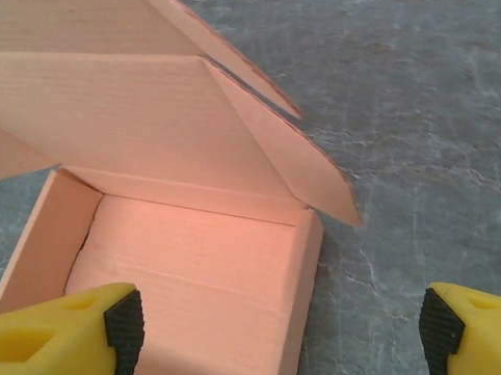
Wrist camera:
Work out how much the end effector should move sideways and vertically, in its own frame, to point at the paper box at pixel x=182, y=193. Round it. left 5 centimeters, down 4 centimeters
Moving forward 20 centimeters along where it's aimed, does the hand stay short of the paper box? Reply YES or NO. NO
